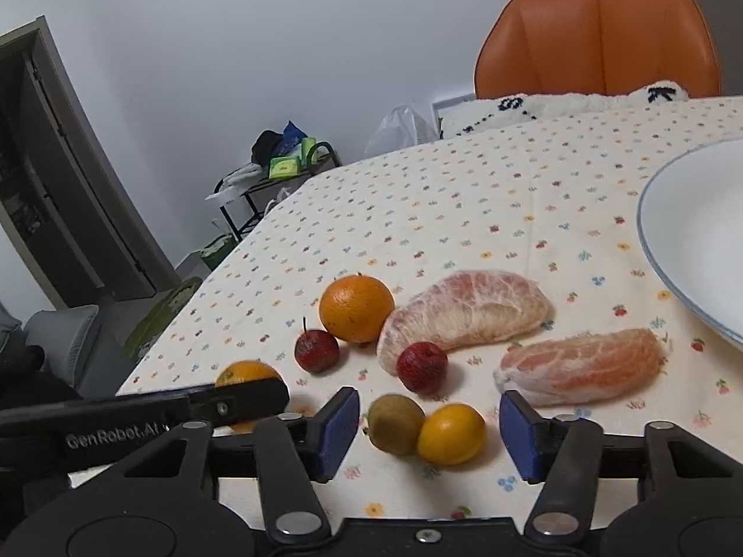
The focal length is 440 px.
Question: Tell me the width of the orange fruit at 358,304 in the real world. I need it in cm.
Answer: 3.8 centimeters

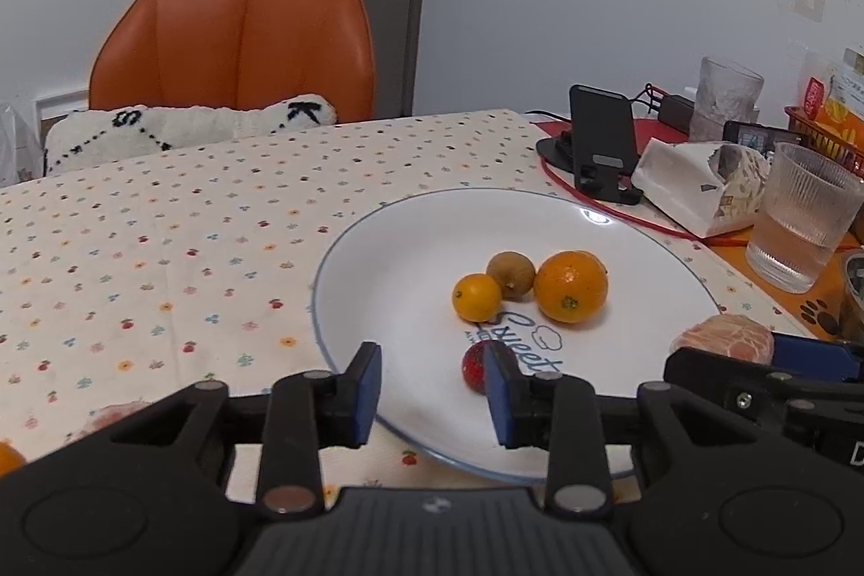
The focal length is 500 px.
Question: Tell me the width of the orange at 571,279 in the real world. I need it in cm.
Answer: 3.9 centimeters

